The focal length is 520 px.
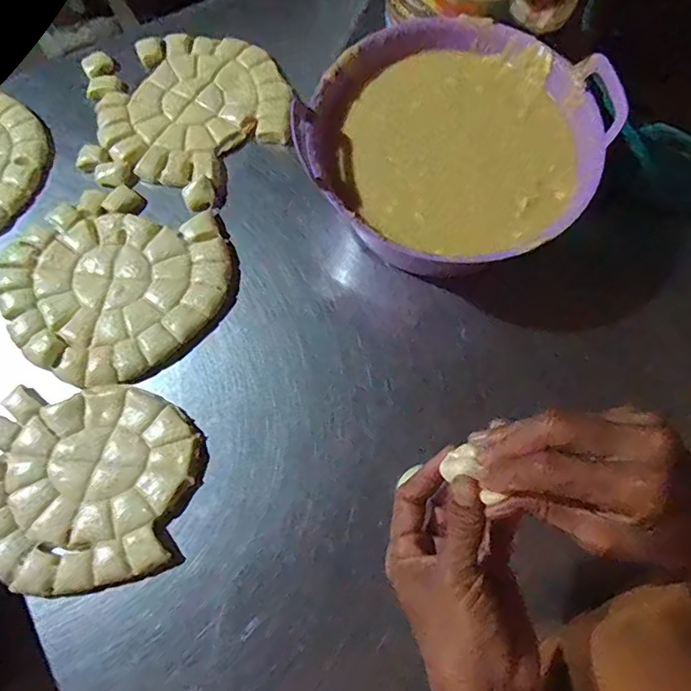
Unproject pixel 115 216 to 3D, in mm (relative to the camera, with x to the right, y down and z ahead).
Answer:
(-263, -148, 595)

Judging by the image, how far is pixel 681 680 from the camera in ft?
0.886

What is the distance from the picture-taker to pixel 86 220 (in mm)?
596

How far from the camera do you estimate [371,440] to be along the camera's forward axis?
0.518 m

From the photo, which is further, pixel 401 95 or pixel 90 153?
pixel 90 153

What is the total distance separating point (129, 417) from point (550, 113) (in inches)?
20.79

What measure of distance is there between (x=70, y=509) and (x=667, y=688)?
0.484m

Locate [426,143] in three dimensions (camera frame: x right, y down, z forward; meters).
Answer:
(0.084, -0.208, 0.536)

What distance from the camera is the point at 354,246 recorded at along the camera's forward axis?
1.942ft

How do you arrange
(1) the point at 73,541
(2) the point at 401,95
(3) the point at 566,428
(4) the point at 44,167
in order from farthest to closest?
(4) the point at 44,167 → (2) the point at 401,95 → (1) the point at 73,541 → (3) the point at 566,428

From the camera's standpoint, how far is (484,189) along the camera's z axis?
1.707 ft

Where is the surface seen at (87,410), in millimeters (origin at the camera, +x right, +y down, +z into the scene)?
(-260, 66, 524)

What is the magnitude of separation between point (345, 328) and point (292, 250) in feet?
0.370

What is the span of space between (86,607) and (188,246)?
370 mm

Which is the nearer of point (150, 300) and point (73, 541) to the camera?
point (73, 541)

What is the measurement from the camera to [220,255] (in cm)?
57.6

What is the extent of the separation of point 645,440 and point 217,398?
39.9 centimetres

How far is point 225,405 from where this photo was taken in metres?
0.537

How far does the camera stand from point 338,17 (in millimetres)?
730

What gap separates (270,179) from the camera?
0.624 metres

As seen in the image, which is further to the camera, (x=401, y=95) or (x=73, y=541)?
(x=401, y=95)

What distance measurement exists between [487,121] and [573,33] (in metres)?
0.109

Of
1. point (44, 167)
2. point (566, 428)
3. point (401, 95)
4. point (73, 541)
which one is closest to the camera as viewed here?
point (566, 428)
